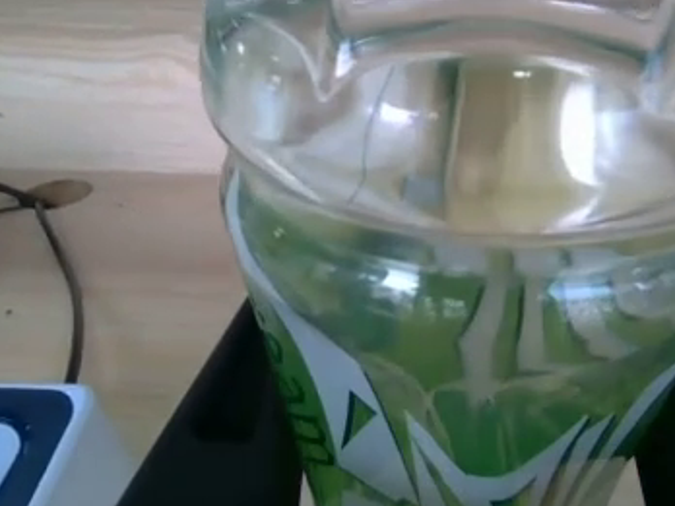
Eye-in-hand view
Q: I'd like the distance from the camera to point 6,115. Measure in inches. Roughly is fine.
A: Around 20 inches
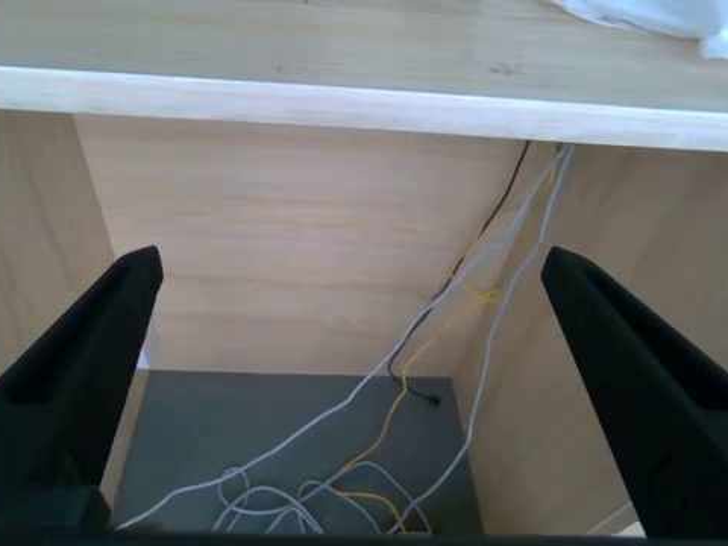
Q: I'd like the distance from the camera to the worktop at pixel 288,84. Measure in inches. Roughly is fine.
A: Around 9 inches
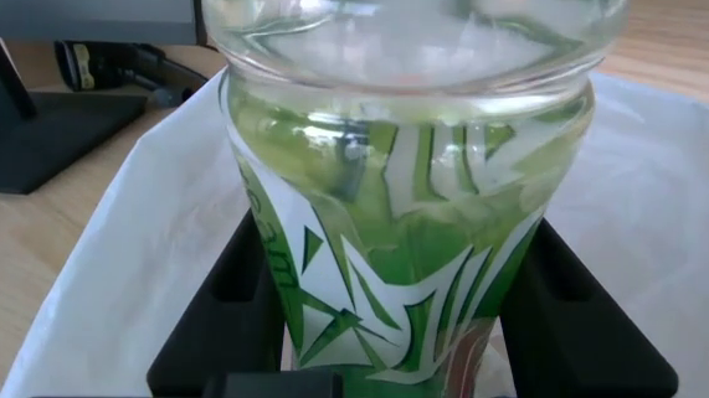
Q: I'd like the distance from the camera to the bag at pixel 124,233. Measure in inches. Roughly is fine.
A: Around 5 inches
